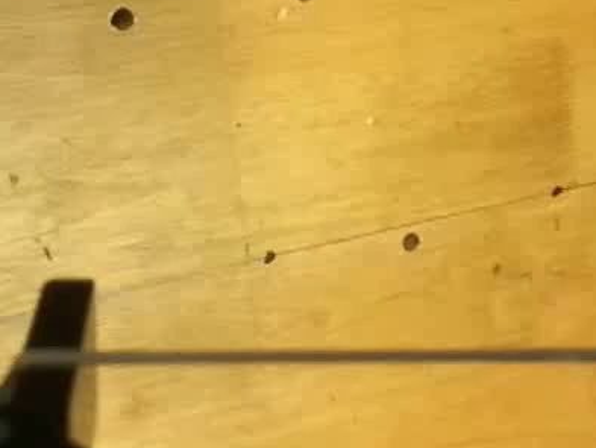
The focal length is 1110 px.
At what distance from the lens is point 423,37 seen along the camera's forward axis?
0.50 m

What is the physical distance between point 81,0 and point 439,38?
163 mm

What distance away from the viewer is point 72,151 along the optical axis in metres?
0.47

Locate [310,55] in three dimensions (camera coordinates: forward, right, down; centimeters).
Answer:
(48.7, 0.5, -7.4)

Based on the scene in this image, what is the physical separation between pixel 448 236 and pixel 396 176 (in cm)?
4.2

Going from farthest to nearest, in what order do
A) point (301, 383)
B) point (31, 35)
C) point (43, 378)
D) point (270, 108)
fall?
point (301, 383) → point (270, 108) → point (31, 35) → point (43, 378)

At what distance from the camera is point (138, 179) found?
478 mm

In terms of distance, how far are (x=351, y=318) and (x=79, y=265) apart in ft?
0.44

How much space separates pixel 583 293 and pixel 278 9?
0.22m

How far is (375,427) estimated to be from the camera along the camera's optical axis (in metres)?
0.56

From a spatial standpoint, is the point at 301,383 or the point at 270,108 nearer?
the point at 270,108

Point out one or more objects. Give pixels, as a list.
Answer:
- thin rubber band [376, 357]

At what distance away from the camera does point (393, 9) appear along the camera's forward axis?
0.49m

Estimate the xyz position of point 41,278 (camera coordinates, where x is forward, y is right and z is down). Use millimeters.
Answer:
(477, -112, 24)

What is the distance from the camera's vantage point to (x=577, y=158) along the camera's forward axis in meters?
0.55

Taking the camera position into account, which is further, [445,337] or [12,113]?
[445,337]

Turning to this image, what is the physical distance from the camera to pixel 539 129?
0.54m

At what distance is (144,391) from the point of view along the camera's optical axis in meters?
0.51
